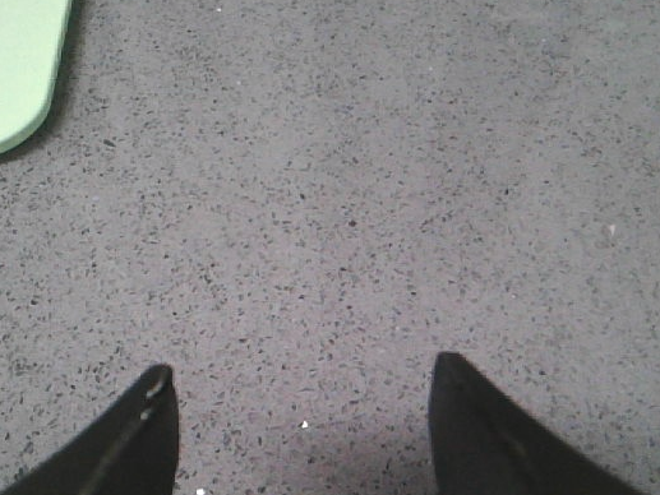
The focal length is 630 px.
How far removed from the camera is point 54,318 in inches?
9.87

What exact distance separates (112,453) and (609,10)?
0.380m

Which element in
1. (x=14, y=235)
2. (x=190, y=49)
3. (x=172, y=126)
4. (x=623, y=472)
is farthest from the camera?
(x=190, y=49)

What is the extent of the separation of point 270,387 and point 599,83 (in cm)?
23.5

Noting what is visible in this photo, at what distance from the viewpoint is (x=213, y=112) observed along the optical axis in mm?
316

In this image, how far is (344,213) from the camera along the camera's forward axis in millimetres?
284

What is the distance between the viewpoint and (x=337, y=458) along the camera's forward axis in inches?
8.90

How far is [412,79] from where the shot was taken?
33.3 cm

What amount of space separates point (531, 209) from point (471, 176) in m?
0.031

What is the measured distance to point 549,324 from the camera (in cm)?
25.8

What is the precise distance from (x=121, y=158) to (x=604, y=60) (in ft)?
0.846

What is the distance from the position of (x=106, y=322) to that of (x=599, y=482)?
0.213 meters

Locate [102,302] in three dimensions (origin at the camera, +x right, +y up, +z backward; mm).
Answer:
(-93, -23, -255)

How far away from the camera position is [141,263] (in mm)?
266

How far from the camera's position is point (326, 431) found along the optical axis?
23.1 cm

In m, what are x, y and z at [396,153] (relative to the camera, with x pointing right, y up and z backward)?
(0.032, 0.045, -0.305)

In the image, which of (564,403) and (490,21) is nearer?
(564,403)

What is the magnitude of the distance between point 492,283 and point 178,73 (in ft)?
0.637

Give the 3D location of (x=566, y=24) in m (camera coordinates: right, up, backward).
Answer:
(0.133, 0.126, -0.361)

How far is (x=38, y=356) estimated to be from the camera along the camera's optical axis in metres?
0.242

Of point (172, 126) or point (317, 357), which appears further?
point (172, 126)

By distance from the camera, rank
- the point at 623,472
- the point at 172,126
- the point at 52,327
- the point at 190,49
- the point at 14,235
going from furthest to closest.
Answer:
1. the point at 190,49
2. the point at 172,126
3. the point at 14,235
4. the point at 52,327
5. the point at 623,472

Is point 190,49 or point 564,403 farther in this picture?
point 190,49
